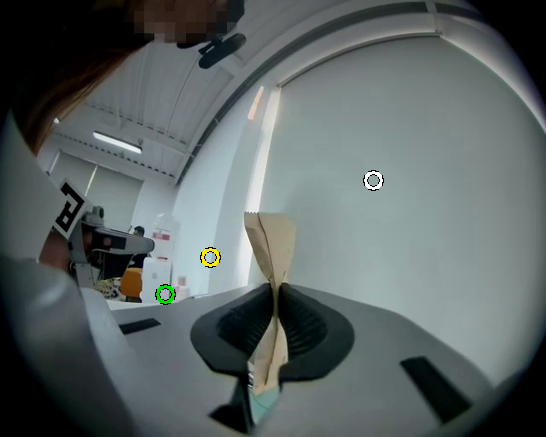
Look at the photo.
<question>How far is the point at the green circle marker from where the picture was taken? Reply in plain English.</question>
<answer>1019 mm from the camera.</answer>
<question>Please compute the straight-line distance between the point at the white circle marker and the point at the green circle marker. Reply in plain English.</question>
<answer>Around 1866 mm, point to point.</answer>
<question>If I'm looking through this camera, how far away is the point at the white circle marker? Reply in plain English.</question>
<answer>It's 300 mm away.</answer>
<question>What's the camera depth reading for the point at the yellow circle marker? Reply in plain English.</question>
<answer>It's roughly 456 mm from the lens.</answer>
